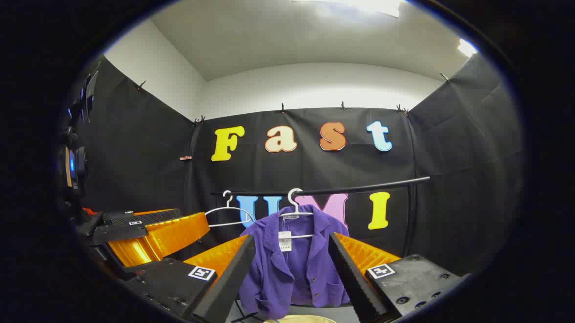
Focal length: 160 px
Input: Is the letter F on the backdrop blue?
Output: No, it's yellow.
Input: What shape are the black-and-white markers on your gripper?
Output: The markers are square.
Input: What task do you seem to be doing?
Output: You seem to be handling a purple jacket on a hanger, either hanging it on the rail or taking it off.
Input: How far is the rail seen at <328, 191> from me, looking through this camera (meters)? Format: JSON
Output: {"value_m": 0.44}
